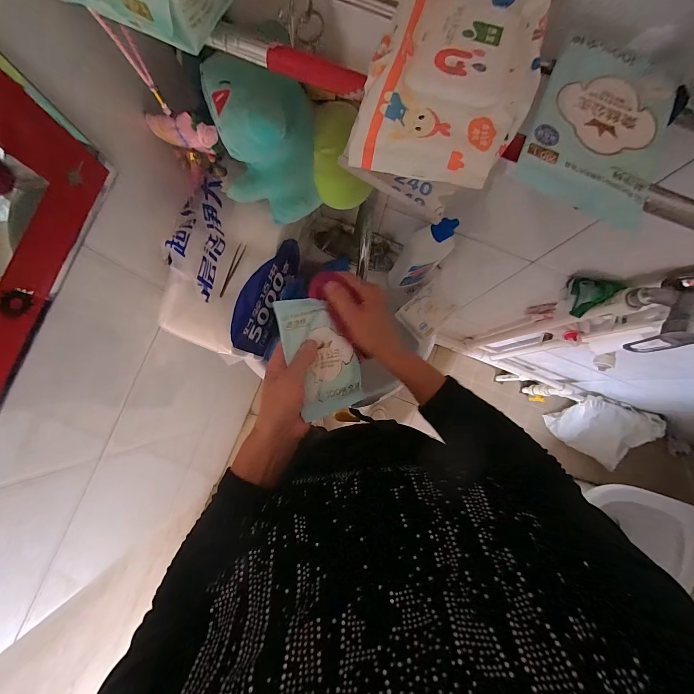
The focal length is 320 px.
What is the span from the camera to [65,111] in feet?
1.00

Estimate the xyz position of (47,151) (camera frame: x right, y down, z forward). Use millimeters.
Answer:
(-277, -180, 300)

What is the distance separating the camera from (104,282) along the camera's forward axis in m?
0.41

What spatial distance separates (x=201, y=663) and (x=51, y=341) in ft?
1.20

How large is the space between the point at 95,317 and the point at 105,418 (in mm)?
189

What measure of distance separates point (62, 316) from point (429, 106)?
43.1cm

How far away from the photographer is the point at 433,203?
26.4 cm

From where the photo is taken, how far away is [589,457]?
1423 millimetres

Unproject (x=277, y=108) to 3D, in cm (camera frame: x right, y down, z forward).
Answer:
(-7.4, -25.3, 34.4)

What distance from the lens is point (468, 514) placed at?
242mm

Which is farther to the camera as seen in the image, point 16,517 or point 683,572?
point 683,572

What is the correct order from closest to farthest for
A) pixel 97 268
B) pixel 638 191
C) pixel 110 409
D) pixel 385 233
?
1. pixel 638 191
2. pixel 97 268
3. pixel 110 409
4. pixel 385 233

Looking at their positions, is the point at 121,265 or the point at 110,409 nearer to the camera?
the point at 121,265

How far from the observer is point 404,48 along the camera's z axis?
221 mm

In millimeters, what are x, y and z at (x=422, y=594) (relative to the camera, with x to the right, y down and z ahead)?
(48, 157, 201)

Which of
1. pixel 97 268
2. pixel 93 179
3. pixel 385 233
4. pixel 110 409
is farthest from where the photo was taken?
pixel 385 233

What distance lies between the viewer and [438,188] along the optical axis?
0.848ft

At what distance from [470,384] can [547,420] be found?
36.9 cm

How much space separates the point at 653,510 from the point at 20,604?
1666 millimetres

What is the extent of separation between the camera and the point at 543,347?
2.993 feet

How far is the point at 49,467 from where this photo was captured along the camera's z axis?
43.4 centimetres

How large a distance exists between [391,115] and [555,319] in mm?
597

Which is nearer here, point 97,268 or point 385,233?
point 97,268
